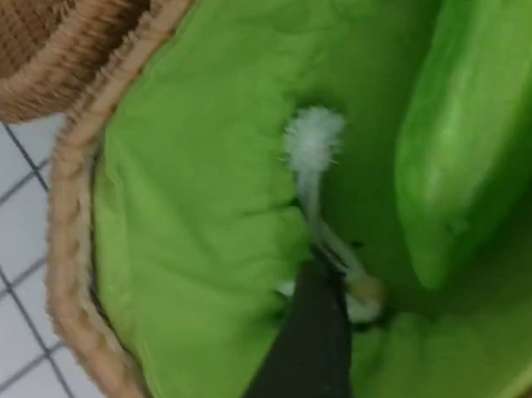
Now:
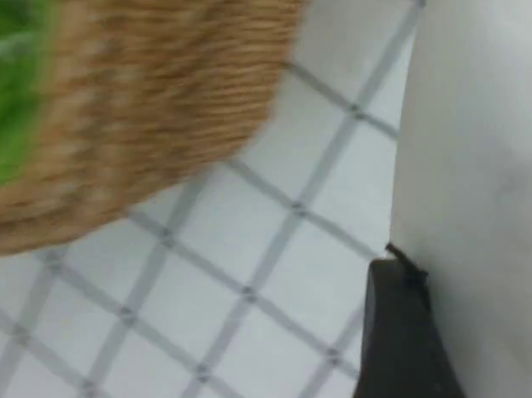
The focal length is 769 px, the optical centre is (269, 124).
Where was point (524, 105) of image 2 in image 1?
out of view
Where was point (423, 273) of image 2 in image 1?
on the gripper
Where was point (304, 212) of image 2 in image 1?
out of view
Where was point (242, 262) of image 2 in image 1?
out of view
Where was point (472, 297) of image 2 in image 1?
out of view
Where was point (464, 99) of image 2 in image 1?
out of view
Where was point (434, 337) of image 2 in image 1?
on the gripper
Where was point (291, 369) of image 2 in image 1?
out of view
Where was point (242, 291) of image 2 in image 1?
out of view
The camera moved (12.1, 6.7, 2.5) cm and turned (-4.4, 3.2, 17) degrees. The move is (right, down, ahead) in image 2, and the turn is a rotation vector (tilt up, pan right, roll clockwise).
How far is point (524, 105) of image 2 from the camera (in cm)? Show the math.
In image 1: out of view, so can't triangulate
Depth by eye ≈ 9.1 cm
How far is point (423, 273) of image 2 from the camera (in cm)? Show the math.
In image 1: it moves with the camera, so can't triangulate
Depth by eye ≈ 10.7 cm
